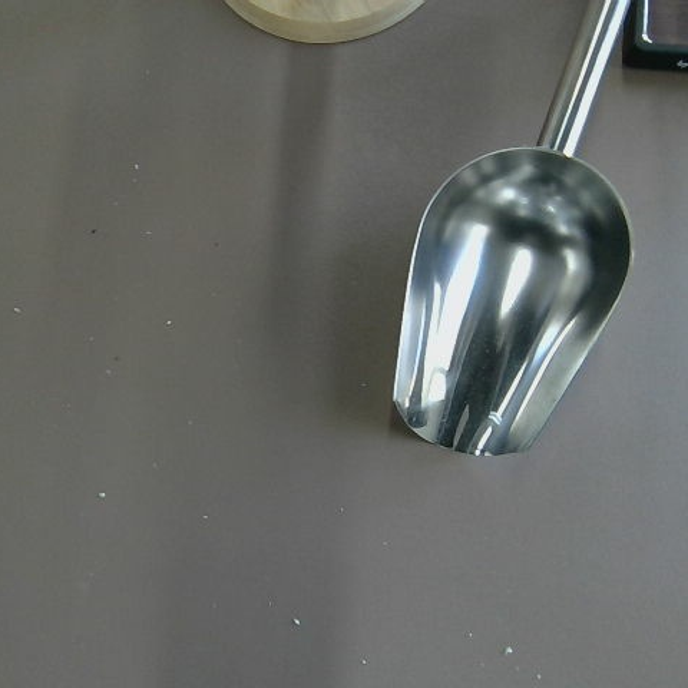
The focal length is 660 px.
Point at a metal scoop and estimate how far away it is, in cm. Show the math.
Pixel: (513, 301)
Edges: (433, 195), (630, 251)
Apparent size = sqrt((630 - 433)^2 + (251 - 195)^2) = 205 px
Physical size: about 9.2 cm
Distance from the camera = focal length * physical size / apparent size = 660 * 9.2 / 205 = 29.6 cm
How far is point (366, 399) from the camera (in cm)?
34.0
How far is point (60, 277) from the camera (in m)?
0.364
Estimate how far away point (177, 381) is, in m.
0.349
